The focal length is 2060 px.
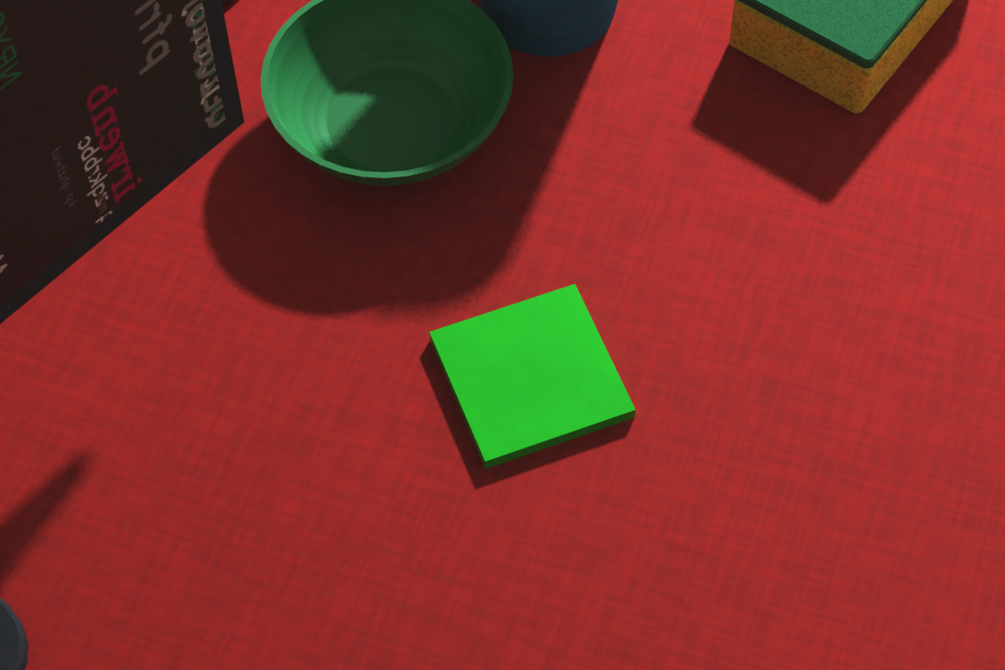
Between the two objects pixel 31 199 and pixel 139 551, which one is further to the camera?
pixel 139 551

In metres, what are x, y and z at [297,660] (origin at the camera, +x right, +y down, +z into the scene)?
(-0.079, 0.126, 0.797)

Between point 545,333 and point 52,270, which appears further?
point 545,333

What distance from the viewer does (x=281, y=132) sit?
886 millimetres

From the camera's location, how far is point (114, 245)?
2.949ft

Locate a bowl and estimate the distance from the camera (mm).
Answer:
(387,86), 938 mm

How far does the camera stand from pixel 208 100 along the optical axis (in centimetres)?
80.1

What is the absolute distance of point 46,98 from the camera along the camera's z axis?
72.1 centimetres

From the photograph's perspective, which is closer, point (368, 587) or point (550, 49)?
point (368, 587)

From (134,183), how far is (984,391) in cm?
35.7

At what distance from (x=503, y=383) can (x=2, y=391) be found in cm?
20.9

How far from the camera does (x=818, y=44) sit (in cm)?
91.3

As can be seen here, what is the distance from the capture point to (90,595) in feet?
2.666

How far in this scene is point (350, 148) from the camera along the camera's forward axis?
920mm

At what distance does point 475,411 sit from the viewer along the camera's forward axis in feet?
2.778

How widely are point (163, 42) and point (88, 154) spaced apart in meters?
0.050

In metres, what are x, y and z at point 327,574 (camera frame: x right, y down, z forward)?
(-0.069, 0.095, 0.816)

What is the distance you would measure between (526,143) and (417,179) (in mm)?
68
